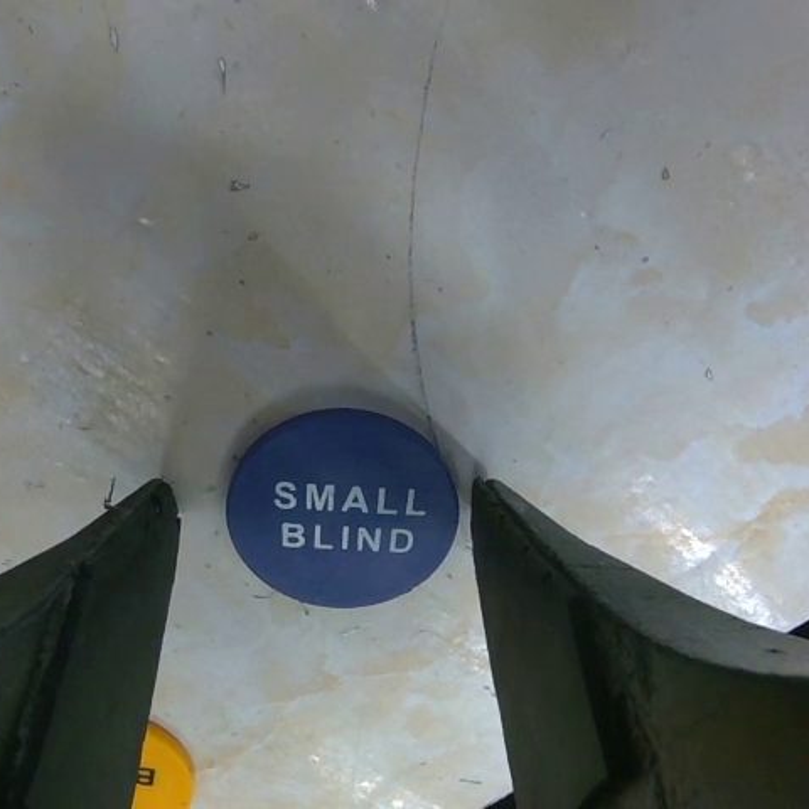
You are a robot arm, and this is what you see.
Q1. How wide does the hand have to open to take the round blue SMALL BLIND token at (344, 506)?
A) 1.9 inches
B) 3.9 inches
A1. A) 1.9 inches

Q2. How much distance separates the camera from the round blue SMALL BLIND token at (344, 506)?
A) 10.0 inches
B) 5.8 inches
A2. B) 5.8 inches

